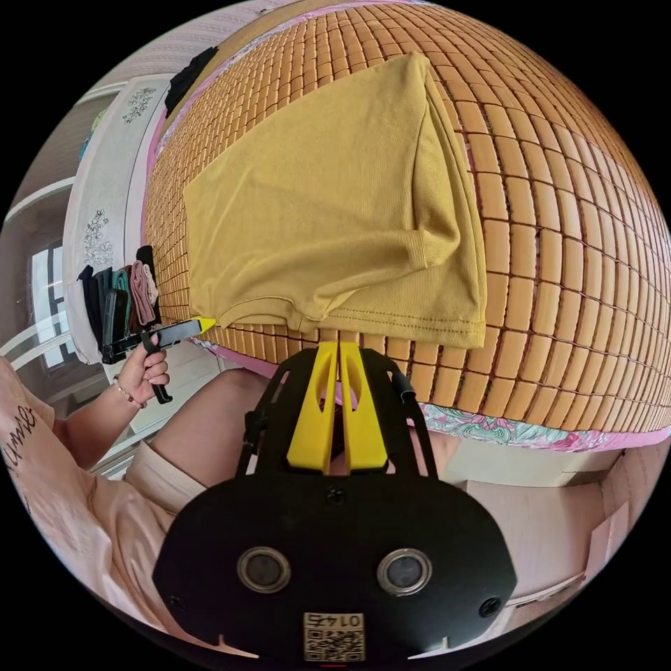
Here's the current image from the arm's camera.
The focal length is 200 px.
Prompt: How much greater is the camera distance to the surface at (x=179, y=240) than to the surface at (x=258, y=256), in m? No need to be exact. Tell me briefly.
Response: Roughly 0.12 m farther from the camera.

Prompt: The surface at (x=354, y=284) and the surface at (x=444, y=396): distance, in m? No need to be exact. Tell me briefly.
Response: About 0.12 m, straight-line.

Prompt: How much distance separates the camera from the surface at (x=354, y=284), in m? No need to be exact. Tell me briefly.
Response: 0.16 m, roughly.

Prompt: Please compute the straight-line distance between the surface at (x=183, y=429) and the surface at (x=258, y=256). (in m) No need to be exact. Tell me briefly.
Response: My estimate is 0.30 m.

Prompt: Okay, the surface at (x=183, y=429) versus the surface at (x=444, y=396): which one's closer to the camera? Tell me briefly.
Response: Looks like the surface at (x=444, y=396).

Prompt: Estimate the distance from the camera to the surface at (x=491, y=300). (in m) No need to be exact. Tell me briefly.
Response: About 0.11 m.

